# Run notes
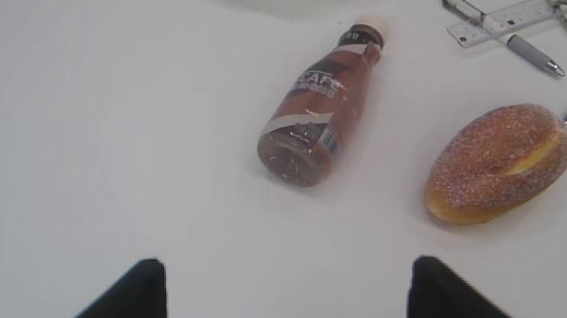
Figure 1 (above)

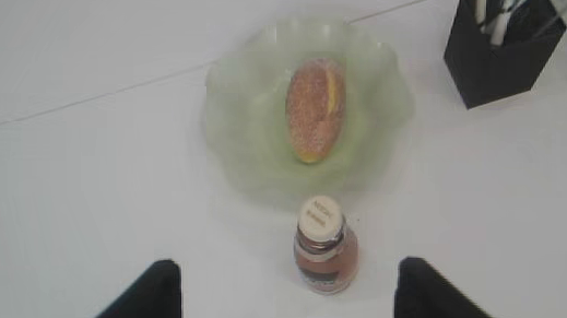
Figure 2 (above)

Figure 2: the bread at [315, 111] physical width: 60 mm
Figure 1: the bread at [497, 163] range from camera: 349 mm
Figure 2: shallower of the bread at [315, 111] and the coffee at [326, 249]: the coffee
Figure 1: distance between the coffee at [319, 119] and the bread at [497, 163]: 120 mm
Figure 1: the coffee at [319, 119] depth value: 376 mm
